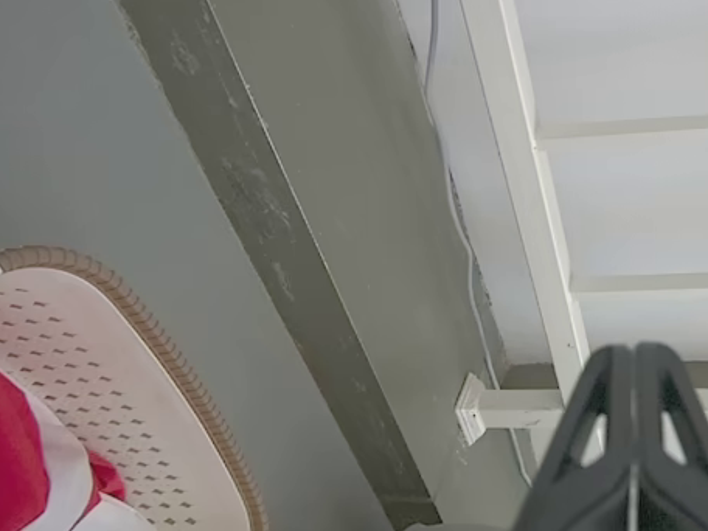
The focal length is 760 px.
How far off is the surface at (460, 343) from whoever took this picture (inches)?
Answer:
About 41.4 in.
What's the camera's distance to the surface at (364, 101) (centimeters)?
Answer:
About 86.8 cm.
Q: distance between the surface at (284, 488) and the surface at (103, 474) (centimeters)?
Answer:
About 27.2 cm.
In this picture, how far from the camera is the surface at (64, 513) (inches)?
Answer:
About 20.0 in.
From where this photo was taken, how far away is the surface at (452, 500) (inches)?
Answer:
About 39.2 in.
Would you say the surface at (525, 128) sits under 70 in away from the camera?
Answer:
Yes.
